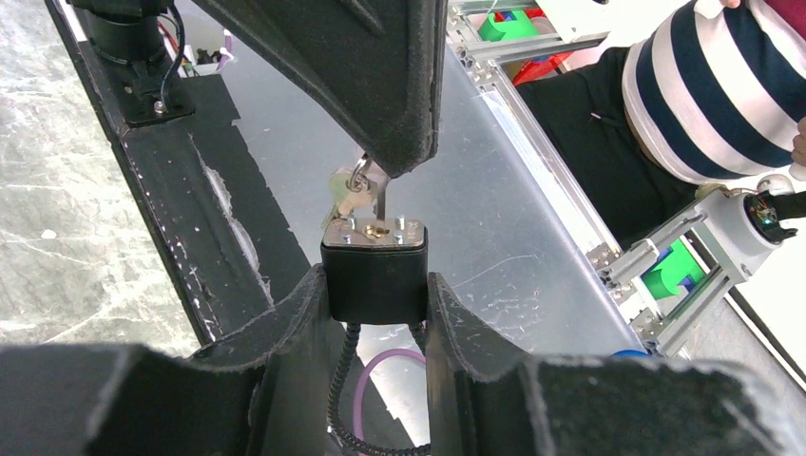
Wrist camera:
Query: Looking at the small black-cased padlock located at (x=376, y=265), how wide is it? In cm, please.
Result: 3.1 centimeters
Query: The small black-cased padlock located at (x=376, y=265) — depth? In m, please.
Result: 0.123 meters
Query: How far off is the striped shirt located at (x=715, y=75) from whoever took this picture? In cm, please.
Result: 70.5 centimeters
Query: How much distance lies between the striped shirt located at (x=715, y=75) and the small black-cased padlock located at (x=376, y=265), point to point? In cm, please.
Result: 84.9 centimeters
